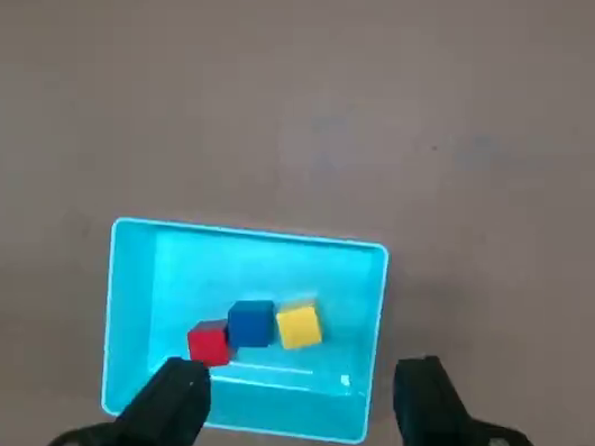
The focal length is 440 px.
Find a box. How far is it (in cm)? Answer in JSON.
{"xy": [252, 264], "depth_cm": 59.5}
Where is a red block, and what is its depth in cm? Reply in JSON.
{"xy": [208, 343], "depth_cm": 55.4}
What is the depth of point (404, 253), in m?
0.589
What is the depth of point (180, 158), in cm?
58.7
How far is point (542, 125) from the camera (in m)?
0.569
